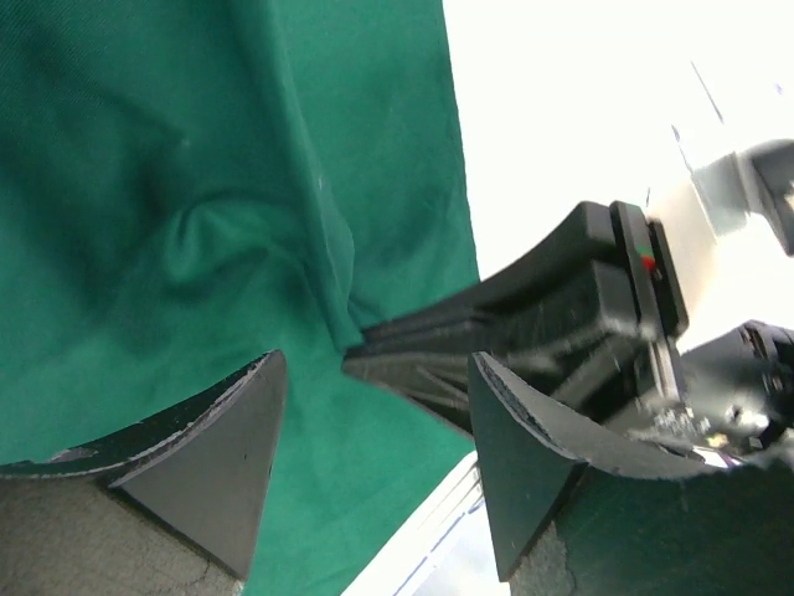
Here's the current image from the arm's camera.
### In this image, how far are the gripper's fingertips from the cloth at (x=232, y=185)? Tell me briefly.
Distance from the fingertips to the cloth: 108 millimetres.

